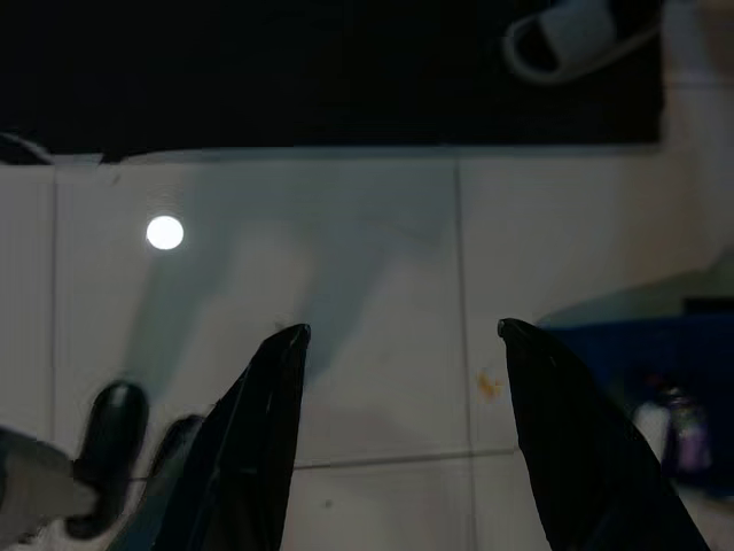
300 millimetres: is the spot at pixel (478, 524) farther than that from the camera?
Yes.
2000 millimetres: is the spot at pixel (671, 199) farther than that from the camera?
No.
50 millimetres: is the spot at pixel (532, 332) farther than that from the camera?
Yes.
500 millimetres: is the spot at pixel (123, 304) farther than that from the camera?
Yes.
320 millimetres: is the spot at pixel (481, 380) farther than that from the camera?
Yes.
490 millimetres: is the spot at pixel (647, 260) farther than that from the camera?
Yes.
